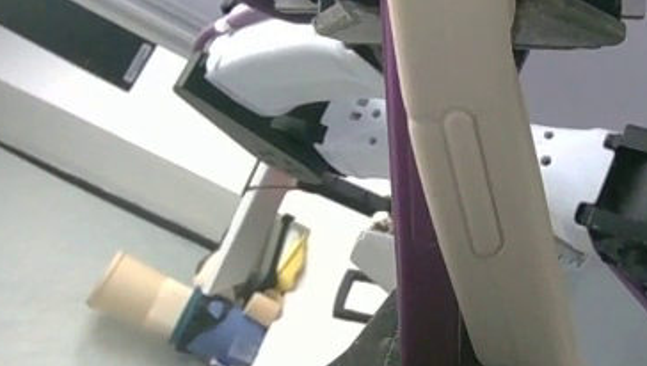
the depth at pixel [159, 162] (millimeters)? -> Close to 3359 millimeters.
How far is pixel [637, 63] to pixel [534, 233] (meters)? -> Somewhere around 0.663 meters.
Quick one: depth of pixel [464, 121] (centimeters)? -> The depth is 8.3 centimeters.
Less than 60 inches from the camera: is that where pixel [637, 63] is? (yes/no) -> Yes
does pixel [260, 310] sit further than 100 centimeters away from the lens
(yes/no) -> Yes
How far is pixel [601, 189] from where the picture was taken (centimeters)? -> Its depth is about 41.4 centimeters.
